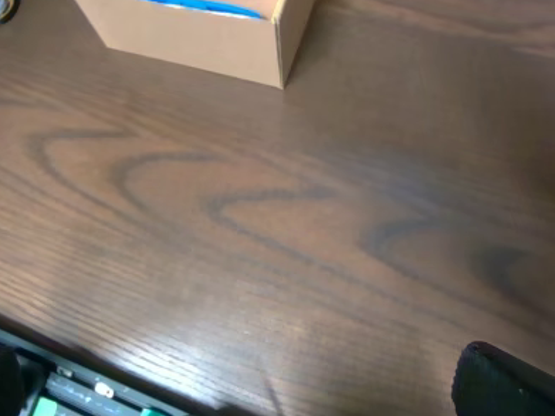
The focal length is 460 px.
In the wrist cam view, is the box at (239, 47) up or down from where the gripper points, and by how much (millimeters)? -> 34mm up
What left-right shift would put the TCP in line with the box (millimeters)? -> 3mm right
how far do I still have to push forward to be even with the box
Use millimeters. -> 339mm
